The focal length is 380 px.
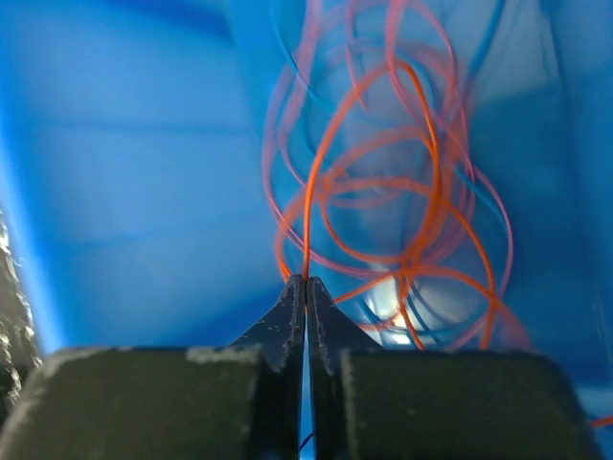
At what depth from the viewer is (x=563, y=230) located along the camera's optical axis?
0.127 meters

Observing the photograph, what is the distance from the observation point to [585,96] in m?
0.117

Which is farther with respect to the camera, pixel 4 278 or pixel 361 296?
pixel 4 278

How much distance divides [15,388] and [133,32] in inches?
20.36

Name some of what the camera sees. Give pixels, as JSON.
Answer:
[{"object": "cables", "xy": [413, 240]}]

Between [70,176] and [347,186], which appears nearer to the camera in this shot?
[70,176]

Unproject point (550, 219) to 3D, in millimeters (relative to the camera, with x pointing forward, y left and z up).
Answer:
(128, -83, 5)

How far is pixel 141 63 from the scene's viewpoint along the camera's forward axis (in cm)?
14.0

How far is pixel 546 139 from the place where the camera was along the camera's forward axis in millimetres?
124

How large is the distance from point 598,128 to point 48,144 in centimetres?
16.9

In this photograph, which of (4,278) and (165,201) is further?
(4,278)

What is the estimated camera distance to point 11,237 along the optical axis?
10.5 centimetres

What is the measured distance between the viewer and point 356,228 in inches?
6.61

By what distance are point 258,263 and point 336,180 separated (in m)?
0.053

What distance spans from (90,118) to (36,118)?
0.62 inches

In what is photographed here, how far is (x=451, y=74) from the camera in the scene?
0.135 meters

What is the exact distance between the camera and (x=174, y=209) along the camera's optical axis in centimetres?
14.3

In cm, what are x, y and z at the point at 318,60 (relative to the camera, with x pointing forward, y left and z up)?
(16.2, -0.4, 7.5)
